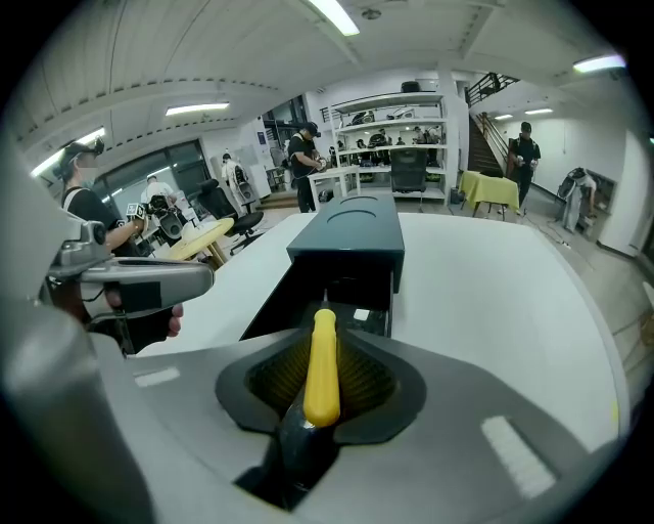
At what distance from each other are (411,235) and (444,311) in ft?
0.615

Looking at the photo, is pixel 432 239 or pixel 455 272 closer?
pixel 455 272

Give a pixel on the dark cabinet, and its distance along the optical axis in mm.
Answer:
(352, 236), 198 mm

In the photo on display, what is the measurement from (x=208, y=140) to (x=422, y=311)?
539.7 cm

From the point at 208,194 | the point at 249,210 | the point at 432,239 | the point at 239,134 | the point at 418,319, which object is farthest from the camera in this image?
the point at 239,134

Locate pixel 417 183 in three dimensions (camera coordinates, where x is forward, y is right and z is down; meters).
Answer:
(1.817, 1.239, -0.987)

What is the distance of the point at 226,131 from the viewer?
330.6 cm

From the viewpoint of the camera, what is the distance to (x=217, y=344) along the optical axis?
17.6 centimetres

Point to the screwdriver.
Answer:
[321,344]

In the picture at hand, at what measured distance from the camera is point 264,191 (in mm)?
4451

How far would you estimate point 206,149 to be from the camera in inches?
118.69

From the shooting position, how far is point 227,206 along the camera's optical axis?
2013 millimetres

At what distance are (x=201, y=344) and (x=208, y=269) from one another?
0.519 feet

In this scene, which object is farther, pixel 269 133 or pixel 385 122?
pixel 269 133

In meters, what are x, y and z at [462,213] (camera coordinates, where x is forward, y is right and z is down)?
(1.957, 2.178, -0.683)

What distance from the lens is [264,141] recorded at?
175.96 inches

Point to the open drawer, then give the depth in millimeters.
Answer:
(273, 304), 171 millimeters

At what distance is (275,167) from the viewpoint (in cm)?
500.8

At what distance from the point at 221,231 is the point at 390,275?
107.2 centimetres

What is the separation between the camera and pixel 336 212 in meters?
0.284
